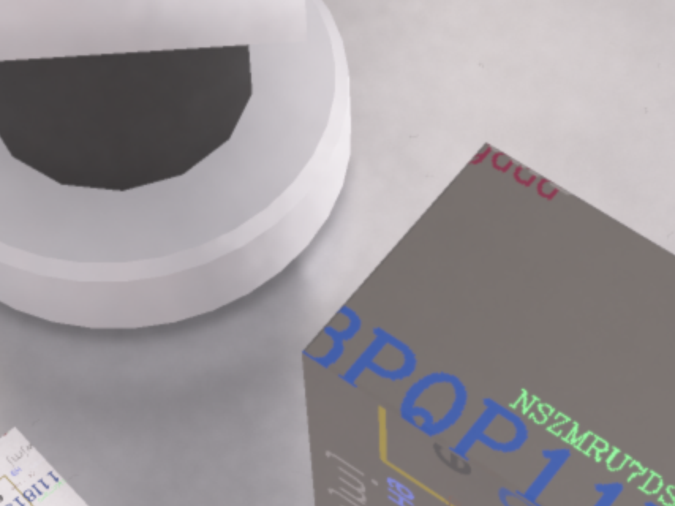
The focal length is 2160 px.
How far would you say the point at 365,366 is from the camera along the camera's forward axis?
1.364 ft

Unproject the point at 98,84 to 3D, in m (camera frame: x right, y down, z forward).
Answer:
(-0.066, -0.047, 0.603)

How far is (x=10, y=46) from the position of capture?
1.875 feet

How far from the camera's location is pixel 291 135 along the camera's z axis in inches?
25.85

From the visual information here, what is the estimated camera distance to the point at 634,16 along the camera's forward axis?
722 millimetres

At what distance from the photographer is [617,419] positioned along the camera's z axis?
40.8 centimetres

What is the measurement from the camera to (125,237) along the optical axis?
0.64m

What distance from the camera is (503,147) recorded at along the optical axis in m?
0.69

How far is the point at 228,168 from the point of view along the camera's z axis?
0.65 meters

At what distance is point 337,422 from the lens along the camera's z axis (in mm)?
433
